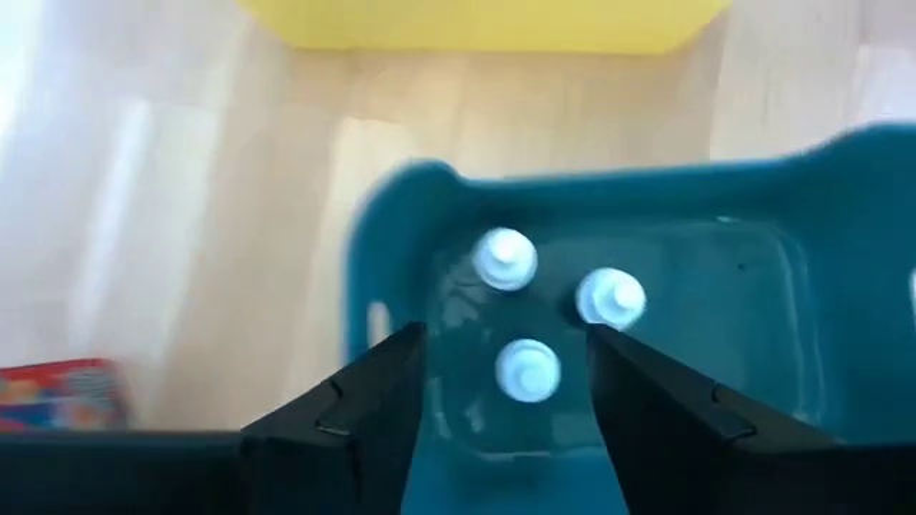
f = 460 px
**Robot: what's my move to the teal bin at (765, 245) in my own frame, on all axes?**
Right 9.7 centimeters / up 0.5 centimeters / forward 5.9 centimeters.

